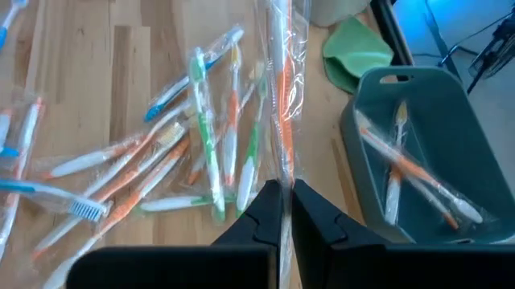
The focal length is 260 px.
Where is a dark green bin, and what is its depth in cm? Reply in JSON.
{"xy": [447, 144], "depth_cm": 32.9}
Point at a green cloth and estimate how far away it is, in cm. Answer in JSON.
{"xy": [358, 52], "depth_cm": 38.6}
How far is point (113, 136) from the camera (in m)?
0.287
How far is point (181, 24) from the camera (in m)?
0.358
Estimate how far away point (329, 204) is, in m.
0.080
